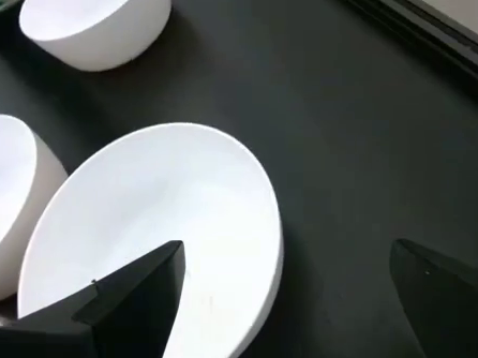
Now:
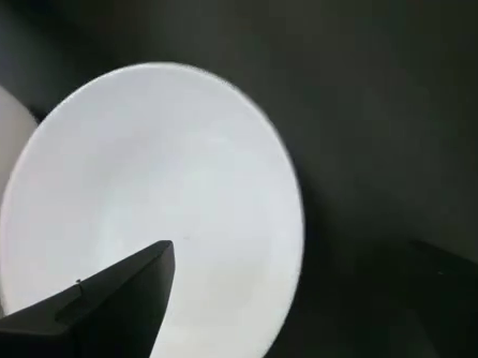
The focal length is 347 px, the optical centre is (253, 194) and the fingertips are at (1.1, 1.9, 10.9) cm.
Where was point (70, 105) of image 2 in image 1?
[102, 156]
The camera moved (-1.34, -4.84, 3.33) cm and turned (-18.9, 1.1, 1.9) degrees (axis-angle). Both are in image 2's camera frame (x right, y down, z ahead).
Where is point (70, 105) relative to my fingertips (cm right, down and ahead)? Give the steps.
Match in image 1: (102, 156)
Lens distortion: small
Corrected for the turn = (102, 156) rotated by (18.9, -1.1, -1.9) degrees = (76, 36)
Shift in y = 36 - 105 = -69 px
Pixels from centre = 36 - 194 = -158 px
Depth = (focal length * move down - pixels from centre * move ahead) / shift = (347 * (-4.84) - (-158) * 3.33) / (-69) = (-1679.48 - (-526.14)) / (-69) = -1153.34 / (-69) = 16.7 cm
Right of the camera = (x - centre x) * depth / focal length = (70 - 253) * 16.7 / 347 = -8.8 cm
Down from the camera = (y - centre y) * depth / focal length = (105 - 194) * 16.7 / 347 = -4.3 cm
Offset = (right, down, depth) - fingertips = (-8.8, -4.3, 16.7) - (1.1, 1.9, 10.9) = (-9.9, -6.2, 5.8) cm
Between the fingers? no
